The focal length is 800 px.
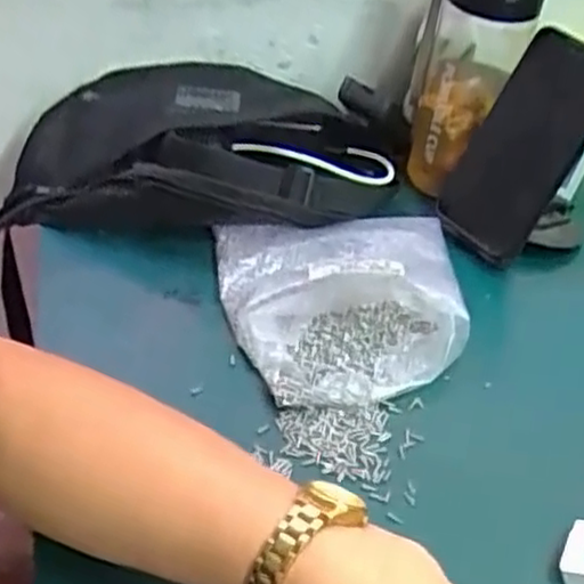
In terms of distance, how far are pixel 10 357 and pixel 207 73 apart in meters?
0.363

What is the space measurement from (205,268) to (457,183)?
9.12 inches

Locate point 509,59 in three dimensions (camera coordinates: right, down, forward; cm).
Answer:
(16.5, -17.7, 60.1)

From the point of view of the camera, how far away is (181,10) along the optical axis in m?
0.654

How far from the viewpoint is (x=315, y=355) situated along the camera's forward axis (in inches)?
20.14

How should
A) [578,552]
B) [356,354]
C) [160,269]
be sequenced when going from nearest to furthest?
1. [578,552]
2. [356,354]
3. [160,269]

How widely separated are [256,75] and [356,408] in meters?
0.323

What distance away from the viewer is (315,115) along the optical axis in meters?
0.659

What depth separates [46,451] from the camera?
347mm

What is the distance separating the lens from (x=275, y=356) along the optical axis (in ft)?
1.610

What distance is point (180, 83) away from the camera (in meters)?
0.658

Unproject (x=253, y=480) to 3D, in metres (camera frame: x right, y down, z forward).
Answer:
(-0.016, 0.078, 0.329)

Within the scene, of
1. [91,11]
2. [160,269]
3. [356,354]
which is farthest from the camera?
[91,11]

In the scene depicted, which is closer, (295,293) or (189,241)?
(295,293)

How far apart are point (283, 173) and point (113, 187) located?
125 mm

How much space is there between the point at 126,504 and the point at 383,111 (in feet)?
1.298

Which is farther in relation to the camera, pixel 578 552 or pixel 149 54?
pixel 149 54

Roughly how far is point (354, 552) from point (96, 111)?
1.555 ft

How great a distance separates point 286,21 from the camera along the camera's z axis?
2.247ft

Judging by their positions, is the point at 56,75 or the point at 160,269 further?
the point at 56,75

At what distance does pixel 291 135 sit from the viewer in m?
0.628

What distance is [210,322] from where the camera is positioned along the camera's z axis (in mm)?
542

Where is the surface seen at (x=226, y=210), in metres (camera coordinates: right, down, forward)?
(-0.046, -0.057, 0.564)
